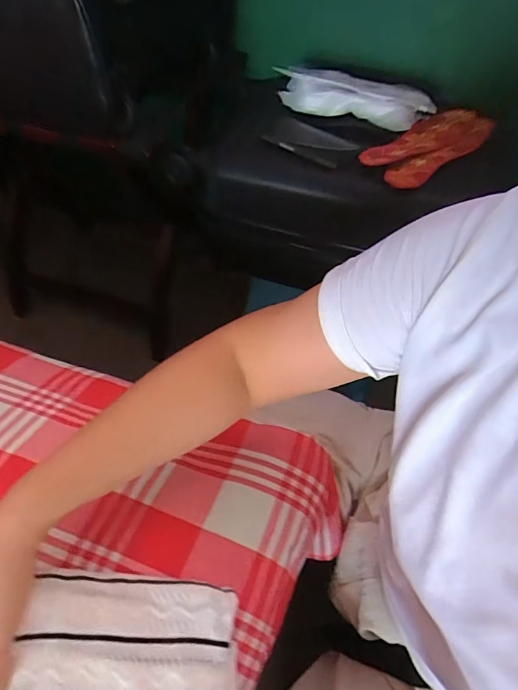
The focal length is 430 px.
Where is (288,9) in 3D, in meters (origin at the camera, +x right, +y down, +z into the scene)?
(0.055, -0.632, 0.813)

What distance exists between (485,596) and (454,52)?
0.83 m

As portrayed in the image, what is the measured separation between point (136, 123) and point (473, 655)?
0.73 metres

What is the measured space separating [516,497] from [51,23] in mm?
676

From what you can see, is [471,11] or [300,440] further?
[471,11]

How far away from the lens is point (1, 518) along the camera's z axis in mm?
291

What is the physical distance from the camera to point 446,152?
67.0 centimetres

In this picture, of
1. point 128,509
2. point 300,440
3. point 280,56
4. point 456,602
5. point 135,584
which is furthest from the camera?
point 280,56

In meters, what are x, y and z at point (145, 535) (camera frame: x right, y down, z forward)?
(-0.103, 0.172, 0.389)

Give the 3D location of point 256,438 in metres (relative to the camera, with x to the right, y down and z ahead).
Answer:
(-0.003, 0.106, 0.488)

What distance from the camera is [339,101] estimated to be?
0.70m

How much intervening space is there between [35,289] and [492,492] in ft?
3.83

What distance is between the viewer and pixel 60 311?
117.6cm

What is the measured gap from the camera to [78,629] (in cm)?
32.0

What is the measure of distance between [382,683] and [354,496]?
0.20 m

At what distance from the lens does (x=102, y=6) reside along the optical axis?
54.6 centimetres

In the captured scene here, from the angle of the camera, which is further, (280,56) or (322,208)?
(280,56)

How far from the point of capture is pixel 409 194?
2.041ft

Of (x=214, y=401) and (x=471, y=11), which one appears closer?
(x=214, y=401)

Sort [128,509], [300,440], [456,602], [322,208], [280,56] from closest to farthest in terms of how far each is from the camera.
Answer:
[456,602] < [128,509] < [300,440] < [322,208] < [280,56]

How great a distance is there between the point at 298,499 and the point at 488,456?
0.22 meters

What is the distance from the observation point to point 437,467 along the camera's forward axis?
11.72 inches

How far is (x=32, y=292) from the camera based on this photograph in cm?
114.7
